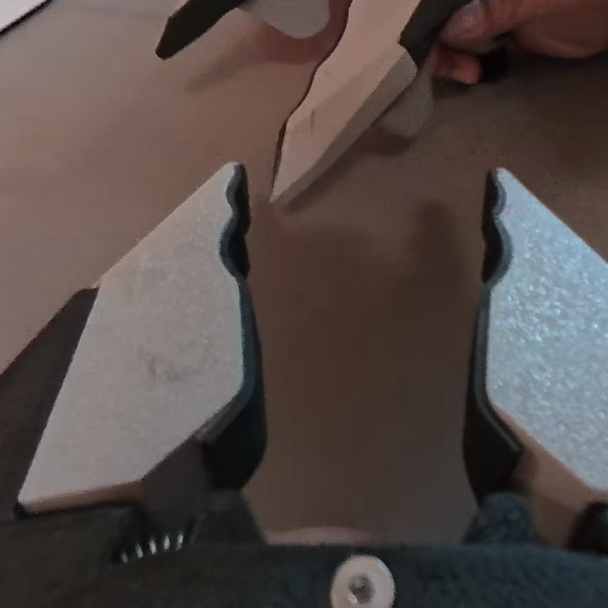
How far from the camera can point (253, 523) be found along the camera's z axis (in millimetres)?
64

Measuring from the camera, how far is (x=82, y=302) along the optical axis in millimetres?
94

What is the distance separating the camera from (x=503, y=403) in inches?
2.84

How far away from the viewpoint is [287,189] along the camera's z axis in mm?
174

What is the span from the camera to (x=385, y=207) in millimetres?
224

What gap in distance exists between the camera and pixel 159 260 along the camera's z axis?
3.96 inches

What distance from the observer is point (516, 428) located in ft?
0.23

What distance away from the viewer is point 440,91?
0.26 meters

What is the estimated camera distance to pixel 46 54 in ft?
1.06
